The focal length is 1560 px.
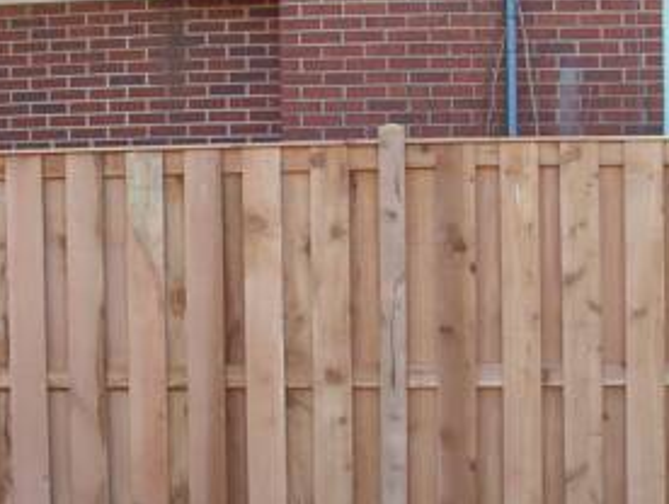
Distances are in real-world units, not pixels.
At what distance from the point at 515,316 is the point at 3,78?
389 cm

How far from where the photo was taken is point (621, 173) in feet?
23.0

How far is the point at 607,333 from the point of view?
23.0 ft

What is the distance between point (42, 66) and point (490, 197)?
136 inches

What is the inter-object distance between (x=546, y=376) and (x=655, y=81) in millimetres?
2483

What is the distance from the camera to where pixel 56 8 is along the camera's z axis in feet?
30.7

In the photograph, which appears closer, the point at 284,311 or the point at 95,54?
the point at 284,311

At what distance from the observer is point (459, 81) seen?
8.76 meters

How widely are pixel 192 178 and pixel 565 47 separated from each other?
2.69m

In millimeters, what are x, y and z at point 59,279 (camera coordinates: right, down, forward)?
(-1263, 129, 7179)

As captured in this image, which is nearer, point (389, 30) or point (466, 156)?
point (466, 156)

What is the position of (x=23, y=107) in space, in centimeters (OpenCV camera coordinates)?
(-185, -85, 935)

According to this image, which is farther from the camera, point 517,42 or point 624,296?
point 517,42

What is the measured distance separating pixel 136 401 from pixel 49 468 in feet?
1.70

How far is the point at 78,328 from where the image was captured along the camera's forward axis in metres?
7.09

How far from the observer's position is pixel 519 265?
6990 mm

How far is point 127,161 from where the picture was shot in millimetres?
7128

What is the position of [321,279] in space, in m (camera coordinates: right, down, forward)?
(-0.06, 0.13, 7.04)

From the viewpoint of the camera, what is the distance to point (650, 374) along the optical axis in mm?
6939

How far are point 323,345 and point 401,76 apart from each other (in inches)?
90.4

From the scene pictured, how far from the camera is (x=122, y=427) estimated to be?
7093 millimetres
